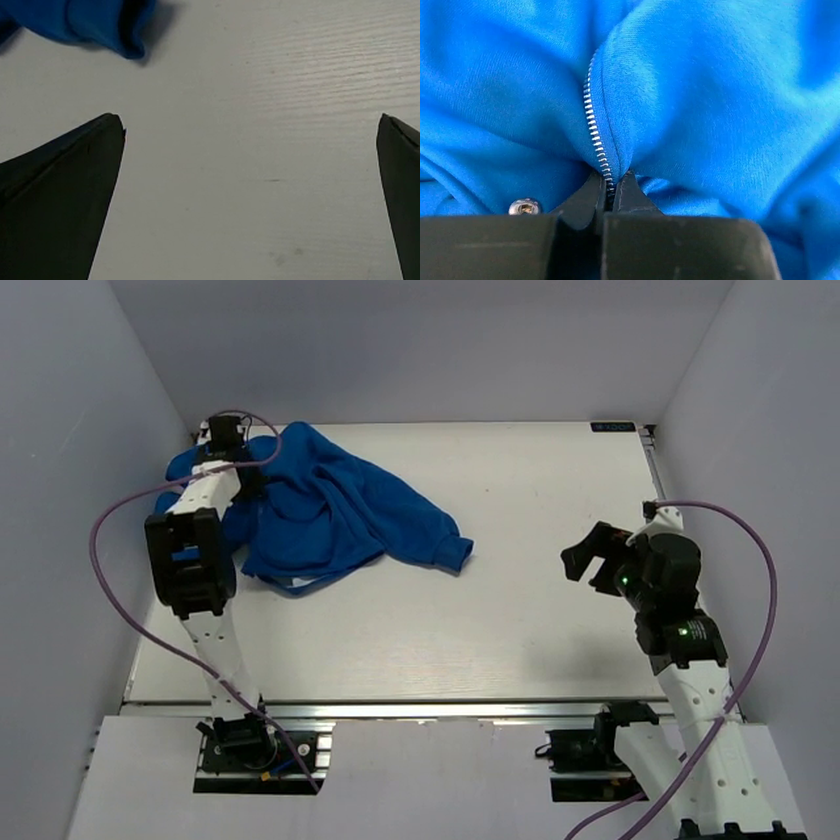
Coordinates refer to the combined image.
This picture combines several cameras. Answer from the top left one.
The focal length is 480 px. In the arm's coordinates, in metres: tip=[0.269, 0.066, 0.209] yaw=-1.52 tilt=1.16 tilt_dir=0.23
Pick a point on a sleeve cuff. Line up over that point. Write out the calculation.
Sleeve cuff: pixel (121, 11)
Where the gripper would land: (374, 159)
Offset right in the picture ≈ -0.192 m
Offset up in the picture ≈ 0.121 m
Picture right, in the arm's axes = (cos(yaw), sin(yaw)) = (cos(-1.52), sin(-1.52)) = (0.051, -0.999)
Picture up, in the arm's axes = (-sin(yaw), cos(yaw)) = (0.999, 0.051)
Move = offset right × picture right + offset up × picture up = -0.192 × (0.051, -0.999) + 0.121 × (0.999, 0.051) = (0.111, 0.198) m
Target = tip + move = (0.269, 0.066) + (0.111, 0.198) = (0.380, 0.264) m
Distance to move = √(0.111² + 0.198²) = 0.227 m
Lined up before the move (within 0.02 m)? 0.227 ≥ 0.02, so no
